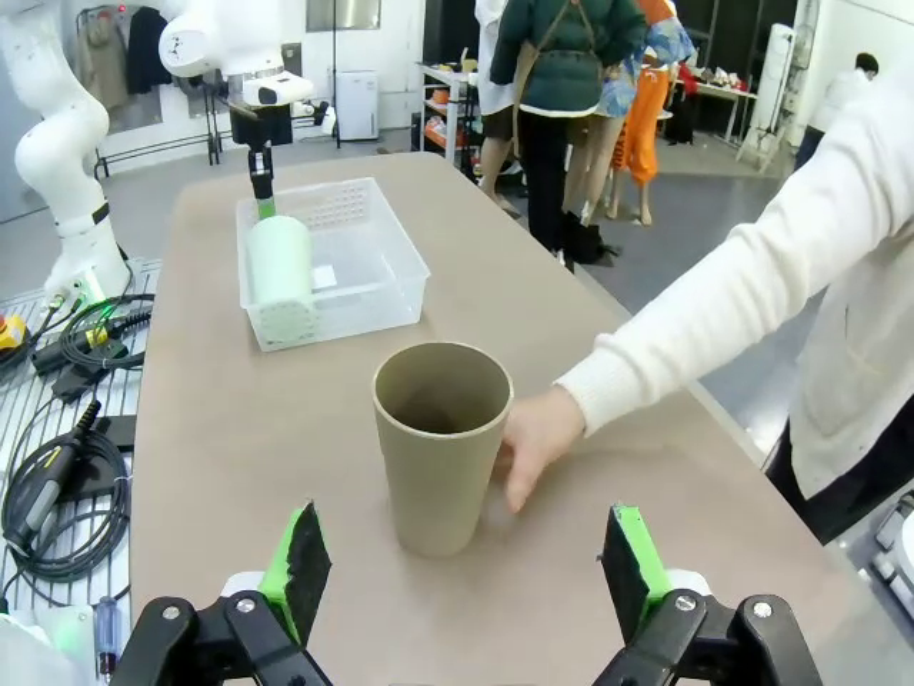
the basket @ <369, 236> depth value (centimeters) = 80.0
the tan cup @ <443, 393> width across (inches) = 2.9
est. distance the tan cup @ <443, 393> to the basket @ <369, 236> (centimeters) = 50.4
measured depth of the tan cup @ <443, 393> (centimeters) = 36.6
